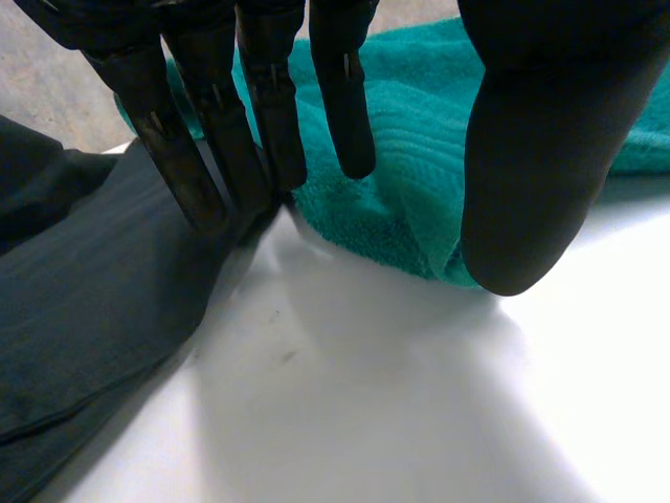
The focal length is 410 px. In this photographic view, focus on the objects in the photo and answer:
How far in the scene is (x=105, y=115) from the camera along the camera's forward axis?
610mm

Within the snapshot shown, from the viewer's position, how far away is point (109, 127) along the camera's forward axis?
619 mm

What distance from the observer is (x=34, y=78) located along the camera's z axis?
1.860ft

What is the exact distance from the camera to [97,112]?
1.989 feet

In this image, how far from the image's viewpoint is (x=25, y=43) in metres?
0.547

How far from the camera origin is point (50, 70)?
56.8cm

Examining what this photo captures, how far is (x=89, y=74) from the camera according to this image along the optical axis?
581mm

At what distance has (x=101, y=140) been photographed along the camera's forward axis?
0.625 meters
